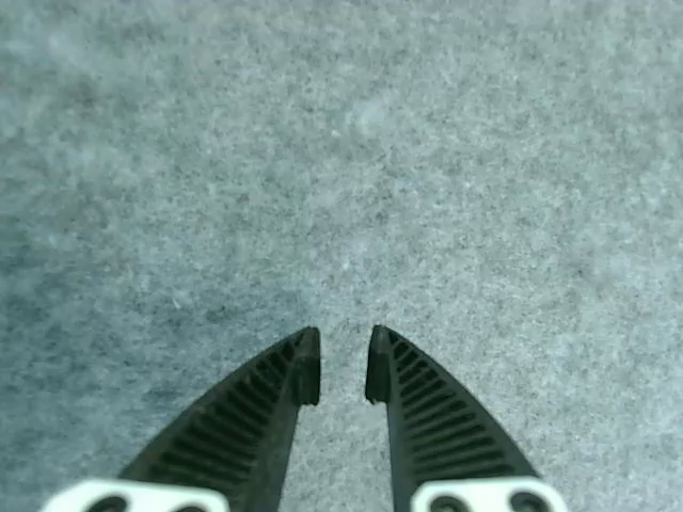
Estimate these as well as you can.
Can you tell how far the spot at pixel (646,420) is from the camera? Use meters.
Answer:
0.186 meters
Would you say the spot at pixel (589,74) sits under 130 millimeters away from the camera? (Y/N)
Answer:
N
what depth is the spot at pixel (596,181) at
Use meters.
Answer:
0.195 meters
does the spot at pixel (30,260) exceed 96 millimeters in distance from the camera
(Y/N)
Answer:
Y
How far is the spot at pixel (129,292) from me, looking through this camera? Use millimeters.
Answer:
143 millimeters
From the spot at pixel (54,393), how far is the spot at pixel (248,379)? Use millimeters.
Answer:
68 millimeters
